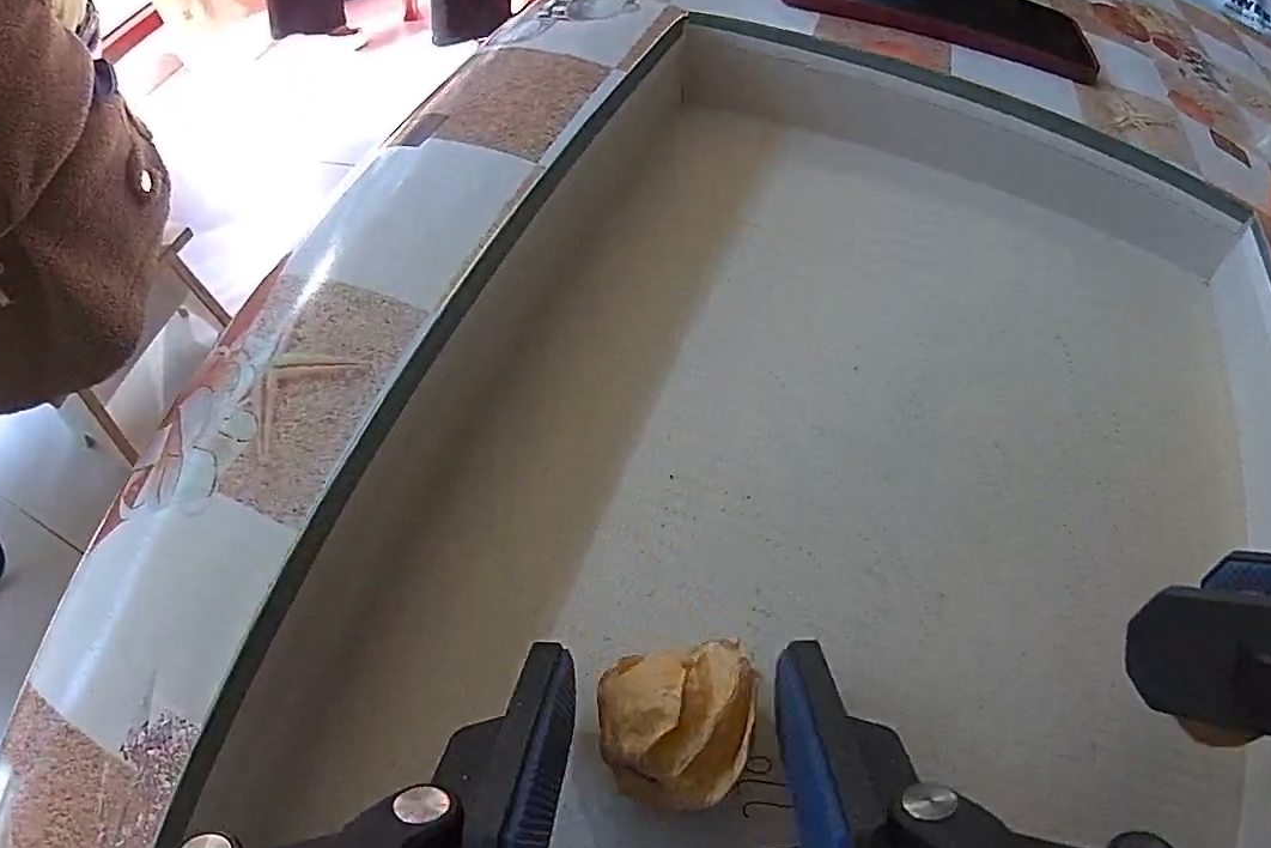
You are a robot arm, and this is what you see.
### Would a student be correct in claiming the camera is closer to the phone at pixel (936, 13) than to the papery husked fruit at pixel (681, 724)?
no

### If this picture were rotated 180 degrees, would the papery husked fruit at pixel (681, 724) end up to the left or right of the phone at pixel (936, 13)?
right

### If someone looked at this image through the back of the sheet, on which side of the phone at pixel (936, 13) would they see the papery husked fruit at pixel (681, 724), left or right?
right

